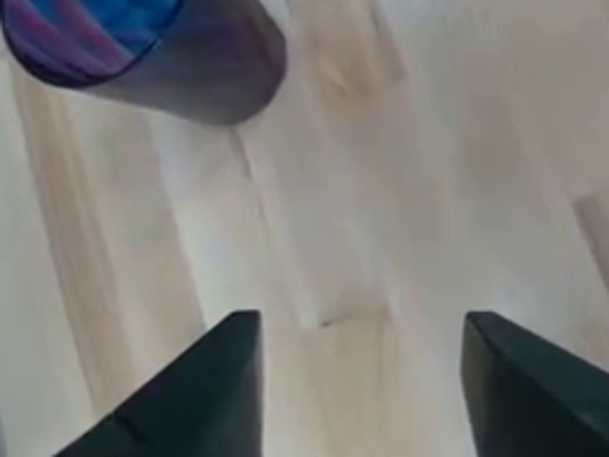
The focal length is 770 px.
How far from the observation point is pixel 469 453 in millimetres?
325

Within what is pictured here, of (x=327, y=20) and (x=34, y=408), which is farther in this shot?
(x=34, y=408)

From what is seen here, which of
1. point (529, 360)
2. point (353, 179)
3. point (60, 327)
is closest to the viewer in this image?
point (529, 360)

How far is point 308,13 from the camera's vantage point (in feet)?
1.242

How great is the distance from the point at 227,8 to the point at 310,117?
0.082 meters

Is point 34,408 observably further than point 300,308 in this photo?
Yes

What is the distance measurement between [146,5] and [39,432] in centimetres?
23.0

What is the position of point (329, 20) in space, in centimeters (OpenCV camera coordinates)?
(1.2, -10.1, 37.4)

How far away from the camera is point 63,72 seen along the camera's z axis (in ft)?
0.957

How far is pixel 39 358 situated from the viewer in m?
0.415

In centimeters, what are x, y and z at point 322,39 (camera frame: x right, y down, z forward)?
(0.9, -9.2, 37.4)

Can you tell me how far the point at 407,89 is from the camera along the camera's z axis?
1.163 ft

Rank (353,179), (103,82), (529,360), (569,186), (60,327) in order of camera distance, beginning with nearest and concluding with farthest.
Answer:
(529,360) → (103,82) → (569,186) → (353,179) → (60,327)

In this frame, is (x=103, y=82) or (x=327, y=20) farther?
(x=327, y=20)

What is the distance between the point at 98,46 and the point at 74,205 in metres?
0.135

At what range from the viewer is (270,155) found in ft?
1.238

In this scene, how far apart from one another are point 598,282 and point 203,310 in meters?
0.182

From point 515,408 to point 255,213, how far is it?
29.3cm

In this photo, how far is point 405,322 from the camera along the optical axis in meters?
0.342

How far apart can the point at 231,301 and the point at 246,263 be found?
0.020m

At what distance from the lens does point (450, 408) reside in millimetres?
330

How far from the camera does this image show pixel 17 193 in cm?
43.4

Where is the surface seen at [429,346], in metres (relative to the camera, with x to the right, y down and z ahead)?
(0.054, 0.051, 0.337)
